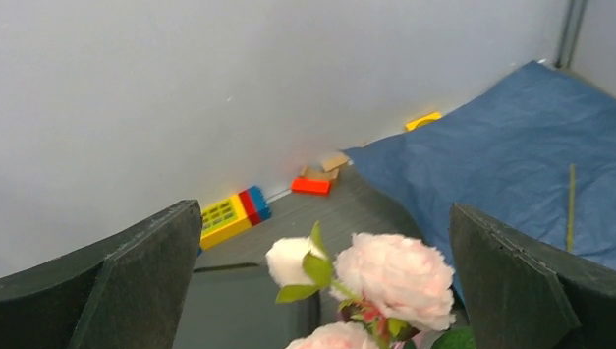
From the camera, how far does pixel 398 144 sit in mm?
808

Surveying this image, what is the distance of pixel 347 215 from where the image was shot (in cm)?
77.0

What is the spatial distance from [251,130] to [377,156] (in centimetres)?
22.5

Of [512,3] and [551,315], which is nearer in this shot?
[551,315]

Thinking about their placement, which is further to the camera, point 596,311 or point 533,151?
point 533,151

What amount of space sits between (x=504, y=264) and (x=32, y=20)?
60.5 cm

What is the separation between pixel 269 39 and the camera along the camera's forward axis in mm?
647

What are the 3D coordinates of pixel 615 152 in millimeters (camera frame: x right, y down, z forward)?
(541, -38, 711)

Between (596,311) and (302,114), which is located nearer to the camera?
(596,311)

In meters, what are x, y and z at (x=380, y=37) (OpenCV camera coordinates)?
(0.126, -0.236, 0.719)

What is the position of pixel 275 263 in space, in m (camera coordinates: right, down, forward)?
(-0.016, 0.044, 0.214)

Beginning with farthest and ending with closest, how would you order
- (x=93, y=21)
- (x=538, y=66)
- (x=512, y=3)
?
(x=538, y=66), (x=512, y=3), (x=93, y=21)

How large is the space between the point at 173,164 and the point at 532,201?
1.996 ft

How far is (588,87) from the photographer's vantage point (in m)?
0.813

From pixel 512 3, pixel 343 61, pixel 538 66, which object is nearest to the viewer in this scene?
pixel 343 61

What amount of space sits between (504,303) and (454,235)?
41 mm

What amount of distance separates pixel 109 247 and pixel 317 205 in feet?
2.297

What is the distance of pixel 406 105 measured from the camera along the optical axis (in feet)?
2.771

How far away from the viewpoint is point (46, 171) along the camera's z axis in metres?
0.652

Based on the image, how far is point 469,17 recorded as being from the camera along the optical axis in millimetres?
761

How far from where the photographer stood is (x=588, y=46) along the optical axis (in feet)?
2.777

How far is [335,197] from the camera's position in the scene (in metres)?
0.803

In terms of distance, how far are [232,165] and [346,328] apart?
0.566 m
